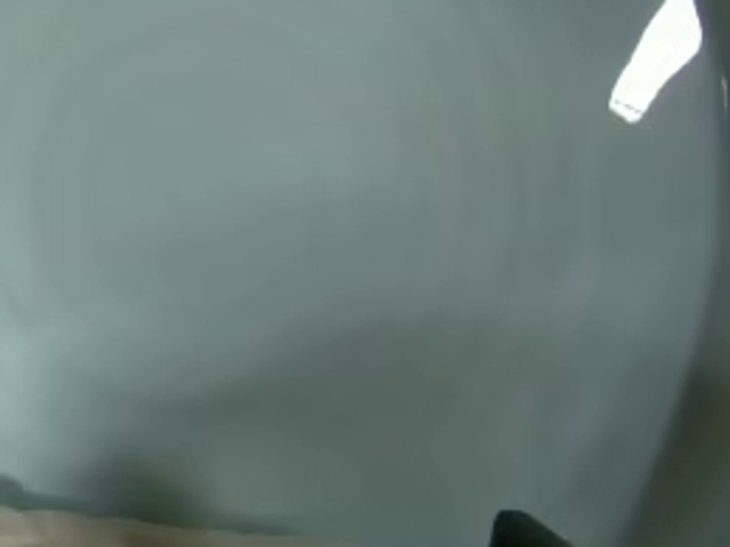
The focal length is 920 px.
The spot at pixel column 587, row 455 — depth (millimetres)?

about 143 mm

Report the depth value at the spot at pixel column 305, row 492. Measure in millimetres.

about 135 mm

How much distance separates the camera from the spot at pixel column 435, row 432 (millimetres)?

about 139 mm

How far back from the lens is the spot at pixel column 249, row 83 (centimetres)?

about 12.3 cm

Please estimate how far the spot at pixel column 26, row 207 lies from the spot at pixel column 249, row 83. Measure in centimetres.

about 3.5 cm

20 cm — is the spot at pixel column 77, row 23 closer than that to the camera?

yes

